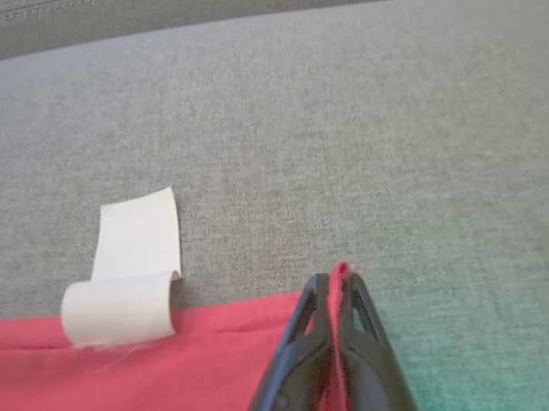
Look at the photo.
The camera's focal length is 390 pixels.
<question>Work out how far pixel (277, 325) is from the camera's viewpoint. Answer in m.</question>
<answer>0.102 m</answer>
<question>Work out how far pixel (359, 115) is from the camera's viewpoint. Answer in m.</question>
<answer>0.150 m</answer>
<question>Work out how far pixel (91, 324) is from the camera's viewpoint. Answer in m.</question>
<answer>0.106 m</answer>
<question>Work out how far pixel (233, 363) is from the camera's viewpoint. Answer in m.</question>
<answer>0.097 m</answer>
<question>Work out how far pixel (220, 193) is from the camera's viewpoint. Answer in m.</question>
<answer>0.136 m</answer>
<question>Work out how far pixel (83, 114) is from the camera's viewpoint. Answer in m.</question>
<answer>0.177 m</answer>
